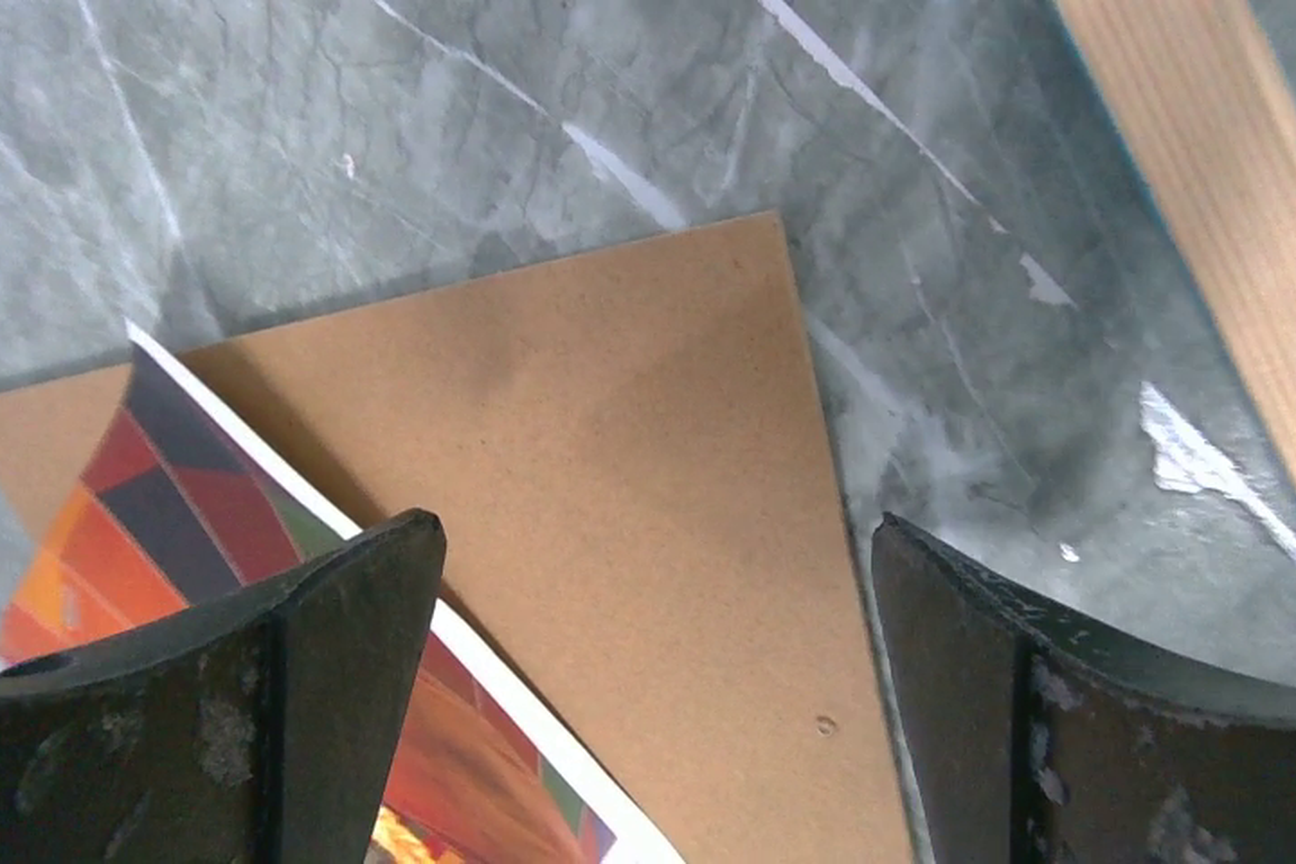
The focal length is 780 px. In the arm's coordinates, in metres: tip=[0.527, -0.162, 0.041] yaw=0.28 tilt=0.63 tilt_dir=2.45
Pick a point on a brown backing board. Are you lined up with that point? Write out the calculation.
Brown backing board: at (566, 400)
Going straight down, the gripper lands at: (690, 488)
Gap right in the picture ≈ -0.030 m
Gap up in the picture ≈ 0.016 m
Picture right, in the arm's axes = (cos(yaw), sin(yaw)) = (cos(0.28), sin(0.28)) = (0.961, 0.276)
Picture up, in the arm's axes = (-sin(yaw), cos(yaw)) = (-0.276, 0.961)
Move = gap right × picture right + gap up × picture up = -0.030 × (0.961, 0.276) + 0.016 × (-0.276, 0.961) = (-0.033, 0.007) m
Target = tip + move = (0.527, -0.162) + (-0.033, 0.007) = (0.494, -0.155) m
Length of the move = √((-0.033)² + 0.007²) = 0.034 m
Lined up (within 0.02 m)? 0.034 ≥ 0.02, so no
